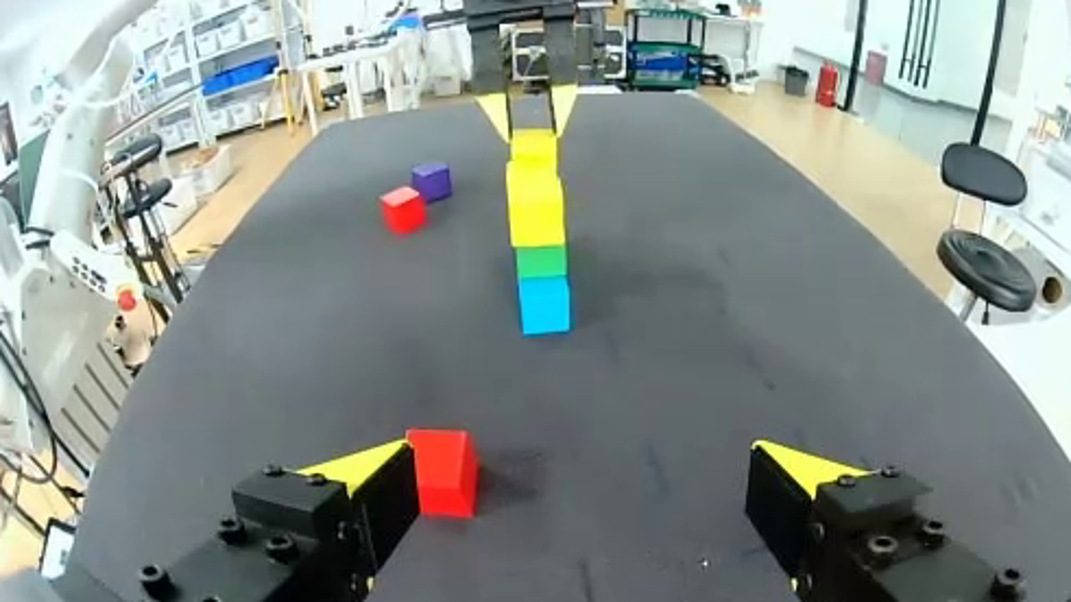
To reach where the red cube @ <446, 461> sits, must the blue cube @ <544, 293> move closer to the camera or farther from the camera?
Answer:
closer
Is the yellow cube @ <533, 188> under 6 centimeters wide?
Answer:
yep
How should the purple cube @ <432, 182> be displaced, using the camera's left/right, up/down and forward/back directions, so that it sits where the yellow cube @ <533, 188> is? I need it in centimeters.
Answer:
12.6 centimeters right, 4.8 centimeters down, 17.0 centimeters back
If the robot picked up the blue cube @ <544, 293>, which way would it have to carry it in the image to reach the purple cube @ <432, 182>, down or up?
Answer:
up
